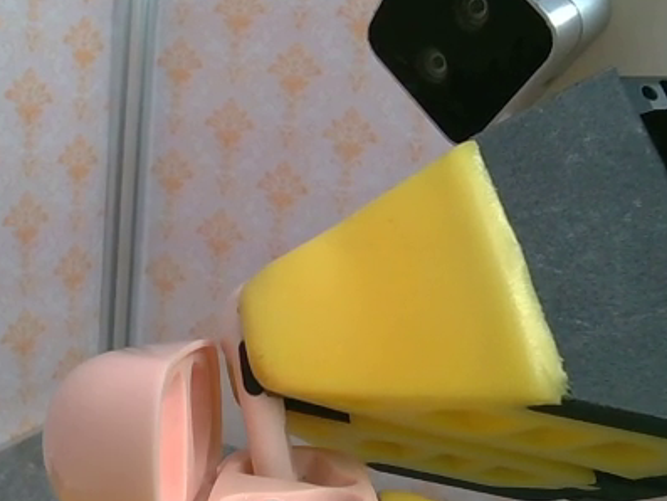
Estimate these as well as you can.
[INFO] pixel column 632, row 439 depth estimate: 3 in
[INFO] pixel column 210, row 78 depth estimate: 29 in
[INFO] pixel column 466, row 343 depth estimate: 3 in
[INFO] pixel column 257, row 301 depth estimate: 3 in
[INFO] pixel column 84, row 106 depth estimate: 28 in
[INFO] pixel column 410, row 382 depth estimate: 3 in
